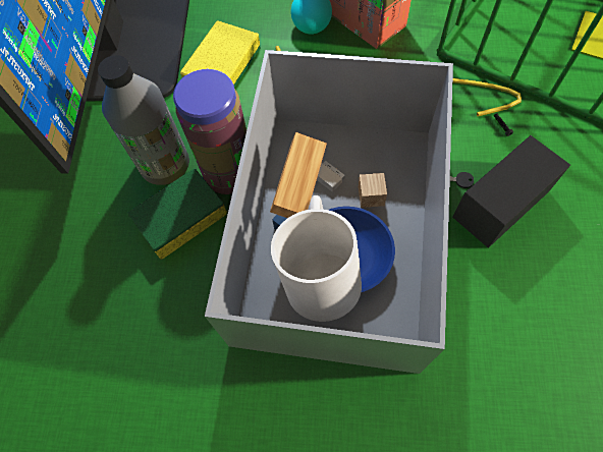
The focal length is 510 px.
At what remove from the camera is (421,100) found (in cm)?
58.8

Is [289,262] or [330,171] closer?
[289,262]

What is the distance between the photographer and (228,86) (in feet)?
1.623

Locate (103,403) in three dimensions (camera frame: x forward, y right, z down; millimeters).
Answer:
(519, -204, 183)

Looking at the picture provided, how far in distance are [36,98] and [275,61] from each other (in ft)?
0.813

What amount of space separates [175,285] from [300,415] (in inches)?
7.80

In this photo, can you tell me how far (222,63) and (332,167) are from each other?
0.694 feet

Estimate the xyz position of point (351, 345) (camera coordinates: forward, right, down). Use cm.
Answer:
(44.8, 4.4, 10.6)

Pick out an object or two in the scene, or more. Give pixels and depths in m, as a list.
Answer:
- block (298, 176): 0.508 m
- mug (318, 257): 0.543 m
- key (462, 179): 0.610 m
- plug (330, 176): 0.605 m

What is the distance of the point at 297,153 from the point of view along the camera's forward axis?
0.516m

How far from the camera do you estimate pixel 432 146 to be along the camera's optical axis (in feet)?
1.938

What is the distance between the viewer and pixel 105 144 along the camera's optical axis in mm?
659

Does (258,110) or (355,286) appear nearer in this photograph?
(355,286)

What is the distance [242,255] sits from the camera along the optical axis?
21.21 inches

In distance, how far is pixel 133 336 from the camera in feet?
1.797

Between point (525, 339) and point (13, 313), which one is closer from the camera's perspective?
point (525, 339)

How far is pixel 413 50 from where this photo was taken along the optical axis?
2.307ft

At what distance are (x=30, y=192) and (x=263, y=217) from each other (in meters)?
0.299
